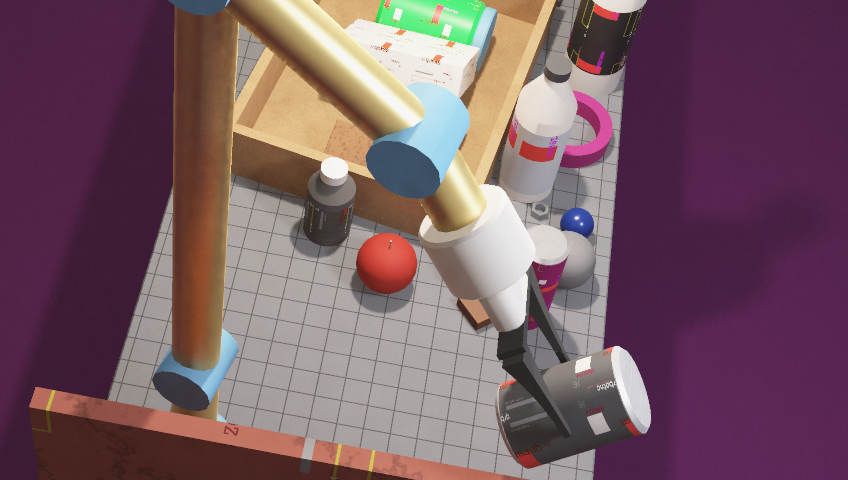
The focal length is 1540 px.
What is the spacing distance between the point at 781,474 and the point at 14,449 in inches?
48.57

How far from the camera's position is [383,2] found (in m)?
1.883

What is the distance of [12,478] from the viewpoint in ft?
7.713

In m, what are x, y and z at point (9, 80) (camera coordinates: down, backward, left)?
(-0.292, -2.818, 0.758)

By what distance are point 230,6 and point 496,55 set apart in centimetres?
96.5

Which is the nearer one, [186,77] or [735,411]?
[186,77]

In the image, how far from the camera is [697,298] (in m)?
2.730

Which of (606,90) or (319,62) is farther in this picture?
(606,90)

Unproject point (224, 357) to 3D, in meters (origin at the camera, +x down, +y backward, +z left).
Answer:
(0.109, -1.429, 0.185)

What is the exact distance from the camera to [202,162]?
116.5 centimetres

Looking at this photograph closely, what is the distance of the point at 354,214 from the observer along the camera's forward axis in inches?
70.27

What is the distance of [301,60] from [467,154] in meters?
0.816

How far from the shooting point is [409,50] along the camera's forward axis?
181.0cm

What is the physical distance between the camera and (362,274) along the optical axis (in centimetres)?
169.4

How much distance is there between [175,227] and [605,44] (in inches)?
30.97

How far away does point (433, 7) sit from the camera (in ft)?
6.162

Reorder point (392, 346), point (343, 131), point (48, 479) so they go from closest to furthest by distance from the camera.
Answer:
point (48, 479), point (392, 346), point (343, 131)
